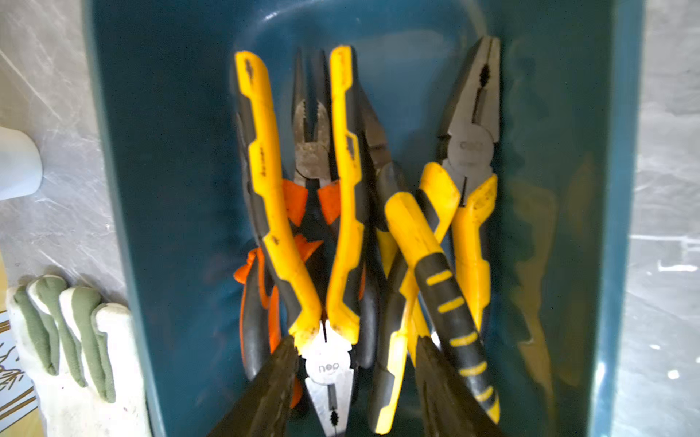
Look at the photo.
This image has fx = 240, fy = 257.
The pliers at (455,196) are located 0.073 metres from the end effector's fingertips.
